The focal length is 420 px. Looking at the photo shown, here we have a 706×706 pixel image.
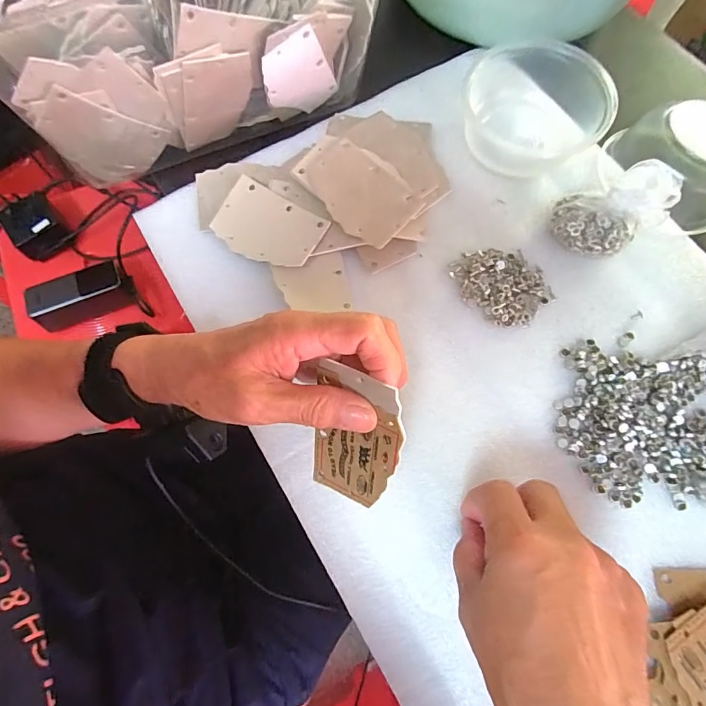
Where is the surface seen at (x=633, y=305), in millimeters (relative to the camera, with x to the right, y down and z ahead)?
(211, -35, 331)

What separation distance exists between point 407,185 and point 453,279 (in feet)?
0.261

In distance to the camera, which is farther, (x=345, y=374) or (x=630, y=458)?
(x=630, y=458)

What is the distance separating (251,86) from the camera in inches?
13.52

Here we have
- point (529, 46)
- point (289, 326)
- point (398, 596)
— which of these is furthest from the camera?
point (529, 46)

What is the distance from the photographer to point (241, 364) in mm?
208

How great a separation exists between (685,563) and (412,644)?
18.1 cm

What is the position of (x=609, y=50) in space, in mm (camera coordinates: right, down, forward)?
(256, -303, 450)

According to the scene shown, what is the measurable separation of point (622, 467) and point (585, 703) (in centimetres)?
16.5

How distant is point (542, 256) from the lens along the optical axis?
34.6cm

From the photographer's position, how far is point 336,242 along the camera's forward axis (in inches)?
12.81

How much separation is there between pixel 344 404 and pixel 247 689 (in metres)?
0.283

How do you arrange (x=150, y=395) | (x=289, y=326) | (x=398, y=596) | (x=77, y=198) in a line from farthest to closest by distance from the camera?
(x=77, y=198) > (x=398, y=596) > (x=150, y=395) > (x=289, y=326)

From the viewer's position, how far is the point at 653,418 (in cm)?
29.4

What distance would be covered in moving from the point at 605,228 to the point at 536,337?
9.5 cm

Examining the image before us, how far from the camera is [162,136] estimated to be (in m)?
0.344

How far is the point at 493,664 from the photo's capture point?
183 millimetres

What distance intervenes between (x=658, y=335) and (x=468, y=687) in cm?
27.5

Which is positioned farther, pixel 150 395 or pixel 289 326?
pixel 150 395

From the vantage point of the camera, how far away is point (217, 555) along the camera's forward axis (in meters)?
0.356

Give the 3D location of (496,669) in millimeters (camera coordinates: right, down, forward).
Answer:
(62, 139, 181)

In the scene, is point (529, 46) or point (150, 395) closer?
point (150, 395)

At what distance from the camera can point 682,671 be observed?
24.2 centimetres
